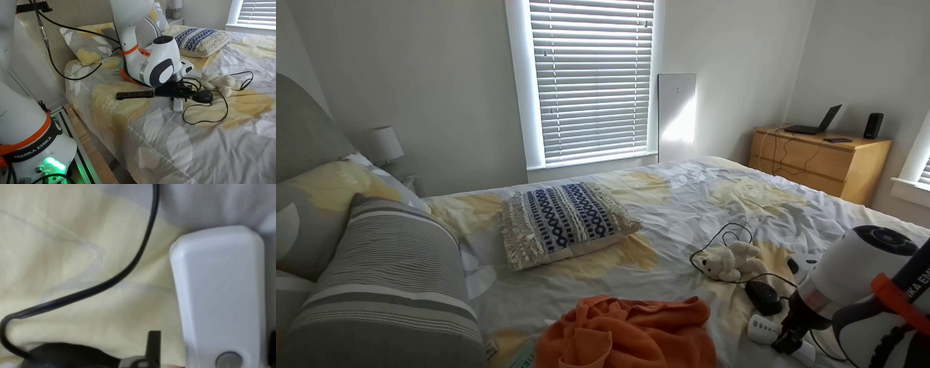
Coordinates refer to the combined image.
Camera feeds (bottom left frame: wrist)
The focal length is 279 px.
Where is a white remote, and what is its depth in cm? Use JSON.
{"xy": [223, 302], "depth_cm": 14.4}
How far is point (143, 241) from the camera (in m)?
0.142
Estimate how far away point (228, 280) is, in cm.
14.0
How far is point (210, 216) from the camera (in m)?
0.142
